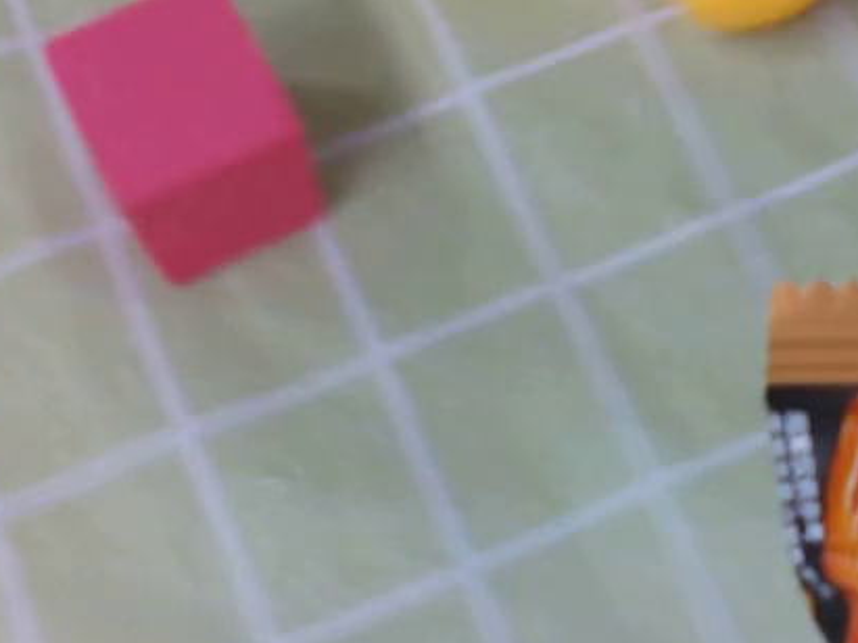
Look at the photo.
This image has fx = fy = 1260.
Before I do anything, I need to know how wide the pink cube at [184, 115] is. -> ~3.7 centimeters
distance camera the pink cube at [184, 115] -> ~23.5 centimeters
